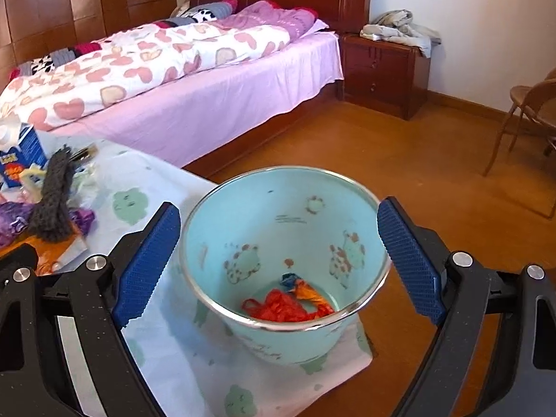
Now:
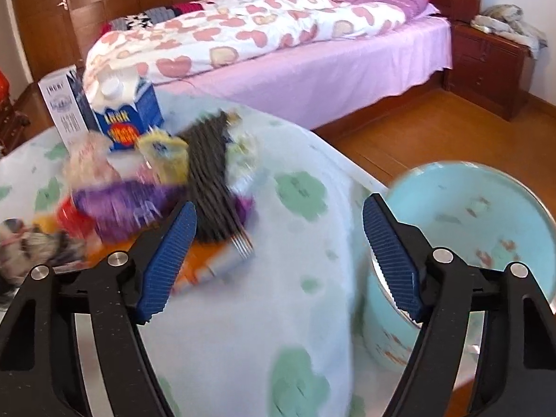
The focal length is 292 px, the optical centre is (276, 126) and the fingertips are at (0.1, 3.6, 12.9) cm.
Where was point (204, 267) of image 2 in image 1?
[57, 262]
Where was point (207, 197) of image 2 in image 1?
[45, 206]
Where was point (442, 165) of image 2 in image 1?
[262, 171]
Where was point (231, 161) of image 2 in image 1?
[79, 184]
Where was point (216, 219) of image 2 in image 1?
[51, 222]
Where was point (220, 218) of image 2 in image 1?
[54, 221]
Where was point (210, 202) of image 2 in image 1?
[49, 210]
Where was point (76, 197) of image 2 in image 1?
out of view
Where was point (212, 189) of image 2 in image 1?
[49, 201]
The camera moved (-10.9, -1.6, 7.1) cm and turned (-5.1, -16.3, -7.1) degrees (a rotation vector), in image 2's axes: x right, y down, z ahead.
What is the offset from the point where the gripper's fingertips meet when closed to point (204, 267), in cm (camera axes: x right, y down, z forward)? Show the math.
Same point in image 1: (57, 262)
Lens distortion: too large to triangulate
Depth ≈ 19.6 cm
Right of the camera ≈ -5.4 cm
Down from the camera ≈ 10.7 cm
From the fingertips = (right, down, depth) - fingertips = (-5.4, 10.7, 19.6) - (0.1, 3.6, 12.9) = (-5.5, 7.1, 6.7) cm
Would closing now pinch that exact spot? no
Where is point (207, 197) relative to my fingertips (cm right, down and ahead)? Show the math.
Same point in image 1: (45, 206)
Lens distortion: too large to triangulate
Depth ≈ 19.5 cm
Right of the camera ≈ -4.8 cm
Down from the camera ≈ 5.0 cm
From the fingertips = (right, down, depth) - fingertips = (-4.8, 5.0, 19.5) - (0.1, 3.6, 12.9) = (-4.9, 1.4, 6.6) cm
Would closing now pinch that exact spot? no
